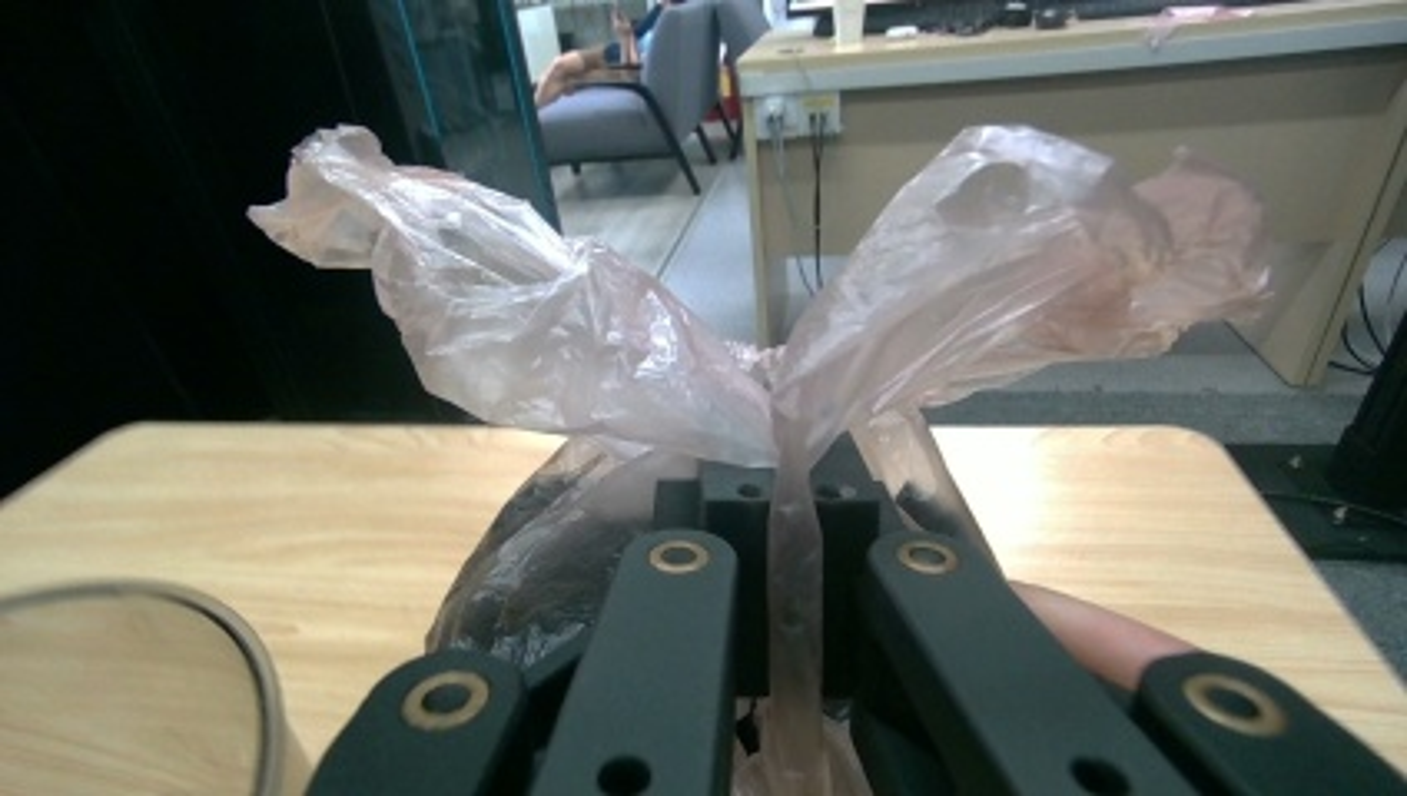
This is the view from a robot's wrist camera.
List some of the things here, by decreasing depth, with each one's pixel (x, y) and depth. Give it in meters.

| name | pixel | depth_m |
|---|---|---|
| gray armchair | [648, 111] | 3.012 |
| beige desk | [1305, 101] | 1.274 |
| beige desk | [340, 545] | 0.424 |

